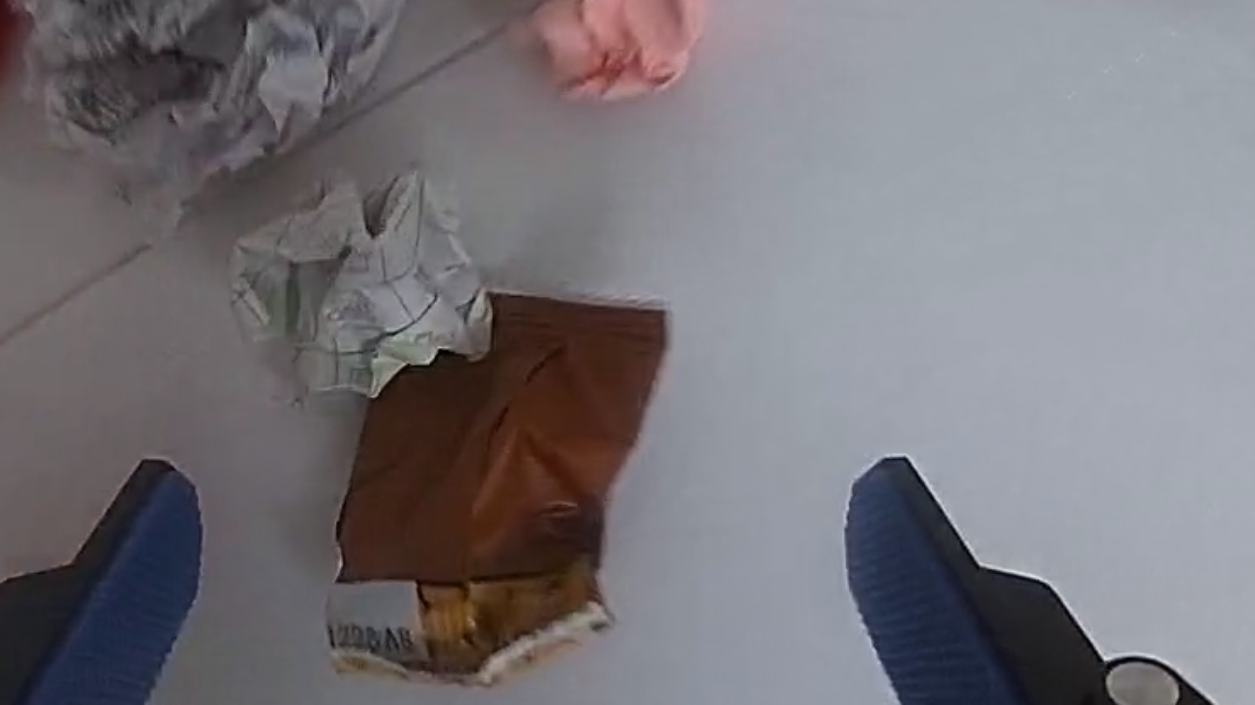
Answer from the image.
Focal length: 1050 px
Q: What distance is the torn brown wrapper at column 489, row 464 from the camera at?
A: about 15.4 cm
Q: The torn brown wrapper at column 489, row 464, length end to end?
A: about 6.1 cm
